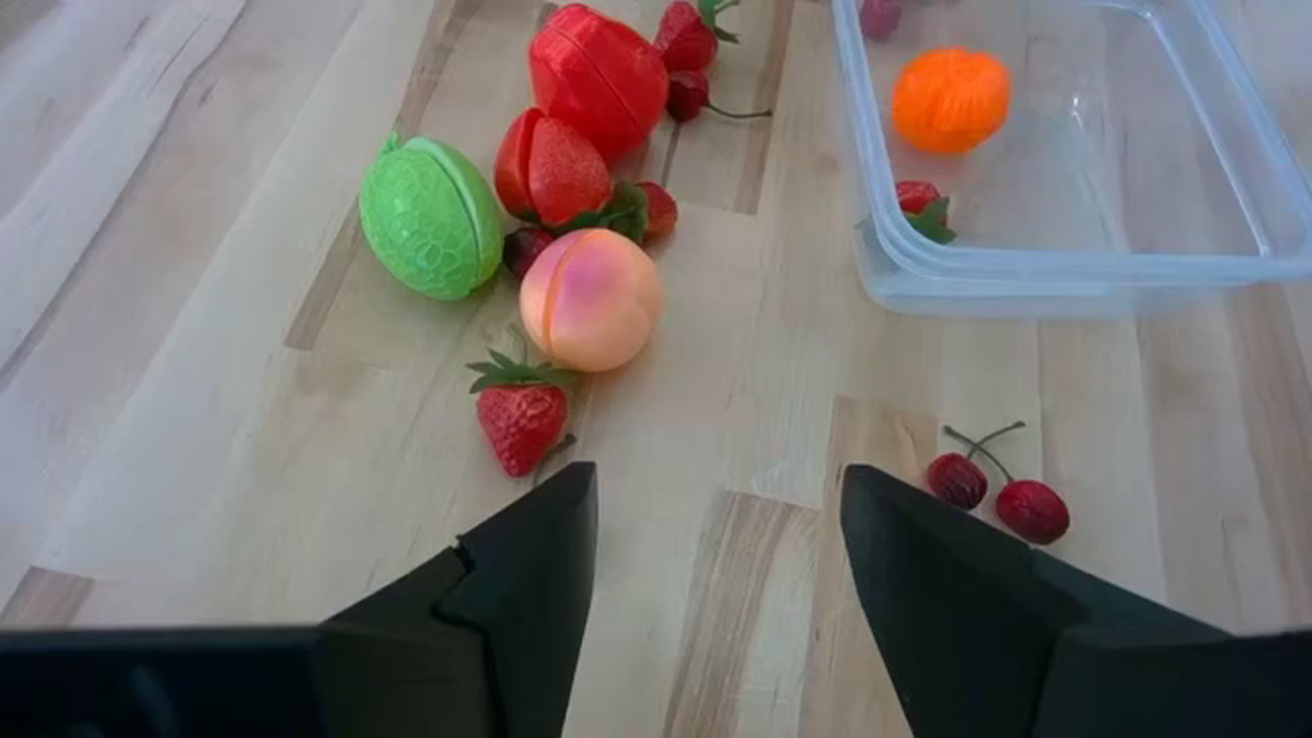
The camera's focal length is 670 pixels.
**What's the actual width across the orange ball at column 954, row 83? Answer in cm. No need to be exact.**
5

**Can you estimate how wide the green ball at column 431, row 214 actually is? Answer in cm. No need to be exact.**
6

